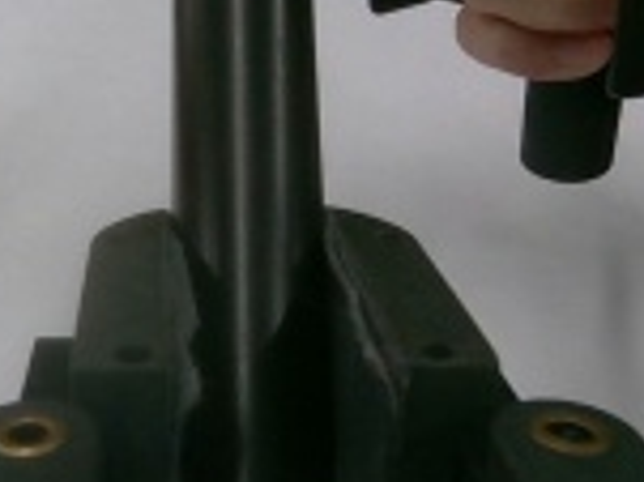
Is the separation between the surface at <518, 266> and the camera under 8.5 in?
No
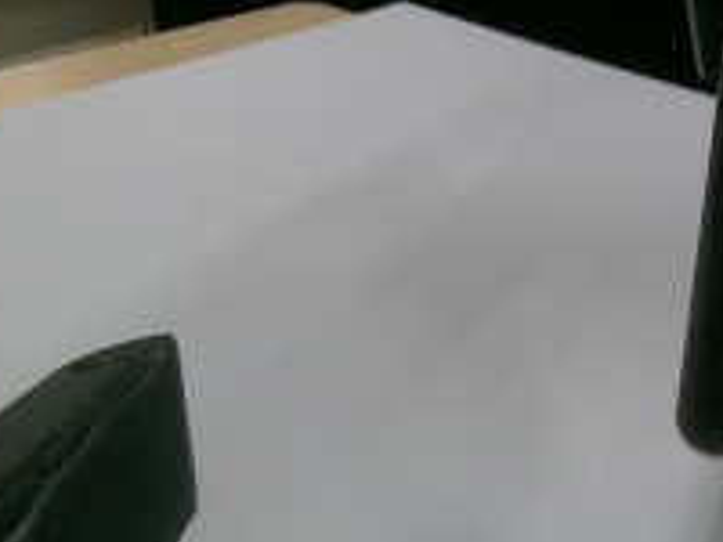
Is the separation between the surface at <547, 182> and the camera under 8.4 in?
No
